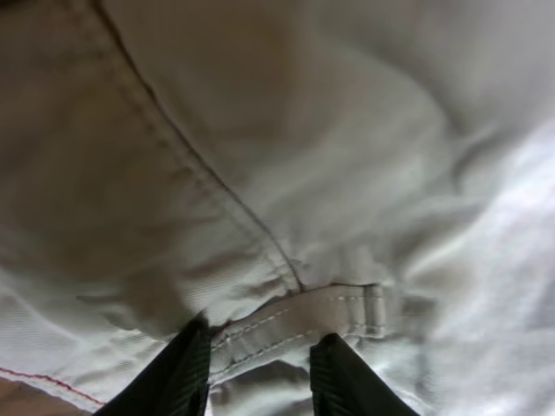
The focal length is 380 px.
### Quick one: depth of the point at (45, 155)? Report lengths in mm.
72

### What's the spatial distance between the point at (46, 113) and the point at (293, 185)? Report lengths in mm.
52

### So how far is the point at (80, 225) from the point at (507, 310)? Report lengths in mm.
124

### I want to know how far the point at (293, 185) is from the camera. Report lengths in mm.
86

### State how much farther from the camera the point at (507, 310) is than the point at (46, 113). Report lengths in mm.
50

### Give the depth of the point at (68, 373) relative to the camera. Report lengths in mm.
102

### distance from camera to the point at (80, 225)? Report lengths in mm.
80

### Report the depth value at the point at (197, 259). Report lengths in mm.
90

